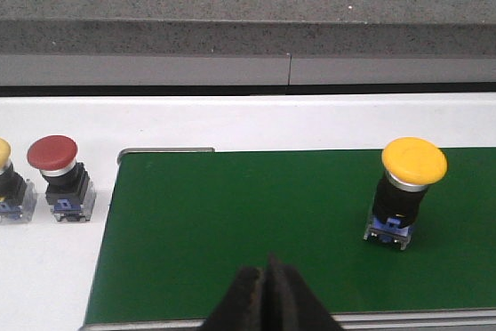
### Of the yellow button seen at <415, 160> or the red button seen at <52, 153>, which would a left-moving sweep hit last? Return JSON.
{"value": "the red button"}

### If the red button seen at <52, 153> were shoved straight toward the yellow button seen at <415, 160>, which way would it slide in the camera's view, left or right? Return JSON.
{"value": "right"}

